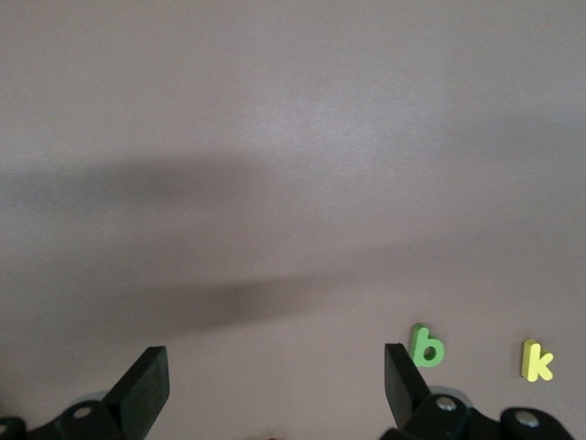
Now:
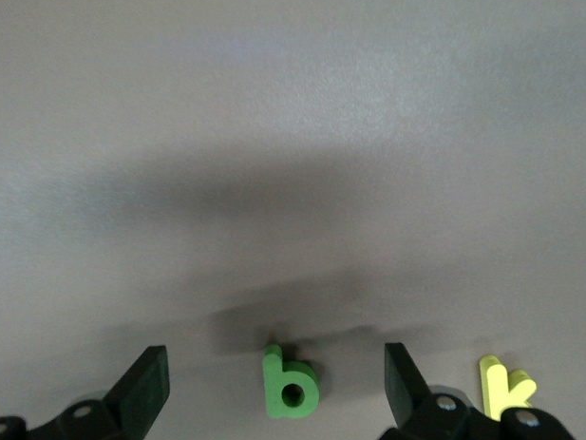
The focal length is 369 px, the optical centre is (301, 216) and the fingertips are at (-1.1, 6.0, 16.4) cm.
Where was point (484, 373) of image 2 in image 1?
[528, 348]
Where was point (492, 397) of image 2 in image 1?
[530, 363]
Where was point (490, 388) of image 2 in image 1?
[530, 356]
